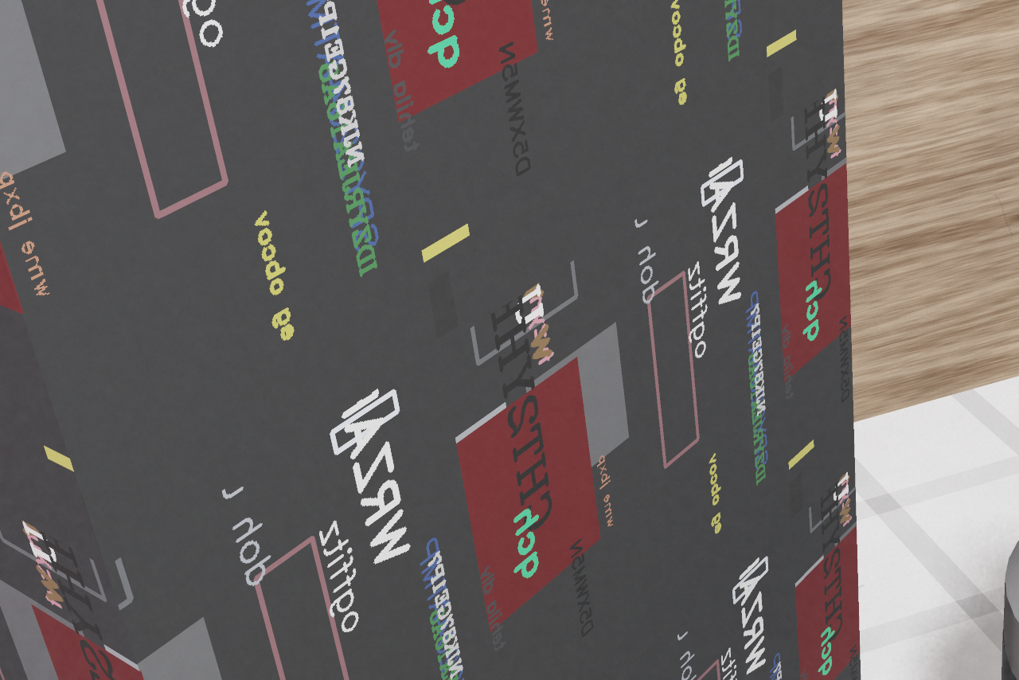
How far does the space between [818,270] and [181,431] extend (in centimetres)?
16.8

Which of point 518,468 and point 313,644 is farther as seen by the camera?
point 518,468

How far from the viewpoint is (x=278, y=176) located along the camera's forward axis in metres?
0.207

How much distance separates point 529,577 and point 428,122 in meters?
0.090

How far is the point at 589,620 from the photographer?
0.292 m

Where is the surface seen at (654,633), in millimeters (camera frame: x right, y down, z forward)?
(30, 60, 311)

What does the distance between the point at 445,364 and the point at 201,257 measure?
54 mm

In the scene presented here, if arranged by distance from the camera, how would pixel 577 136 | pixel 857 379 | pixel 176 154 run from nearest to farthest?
pixel 176 154
pixel 577 136
pixel 857 379

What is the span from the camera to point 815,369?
13.27 inches

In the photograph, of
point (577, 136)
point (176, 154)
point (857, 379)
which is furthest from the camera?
point (857, 379)

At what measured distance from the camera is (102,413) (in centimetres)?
19.4

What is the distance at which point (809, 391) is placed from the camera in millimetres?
337

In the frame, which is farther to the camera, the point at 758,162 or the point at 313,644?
the point at 758,162

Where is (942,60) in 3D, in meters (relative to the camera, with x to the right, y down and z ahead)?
(0.181, -0.117, 0.632)

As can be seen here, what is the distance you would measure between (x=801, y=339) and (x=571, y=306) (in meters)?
0.084

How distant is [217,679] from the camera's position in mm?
221

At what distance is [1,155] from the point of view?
0.175 metres

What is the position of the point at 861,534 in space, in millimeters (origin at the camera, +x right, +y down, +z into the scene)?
(107, 59, 459)

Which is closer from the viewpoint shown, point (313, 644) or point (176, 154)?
point (176, 154)

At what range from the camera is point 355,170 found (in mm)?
218

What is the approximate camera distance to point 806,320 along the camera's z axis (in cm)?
32.9

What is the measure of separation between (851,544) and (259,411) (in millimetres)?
202
